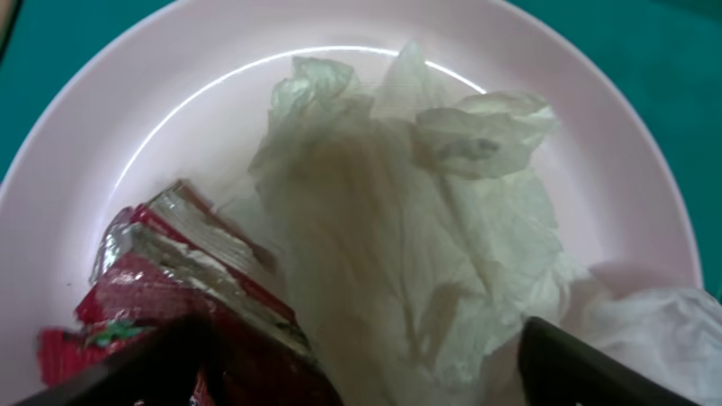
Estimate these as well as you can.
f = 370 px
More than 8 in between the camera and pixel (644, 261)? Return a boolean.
False
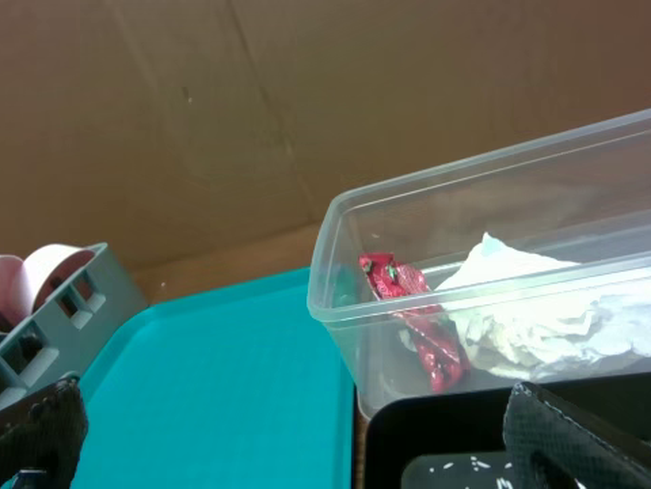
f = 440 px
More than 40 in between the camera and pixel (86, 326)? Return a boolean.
False
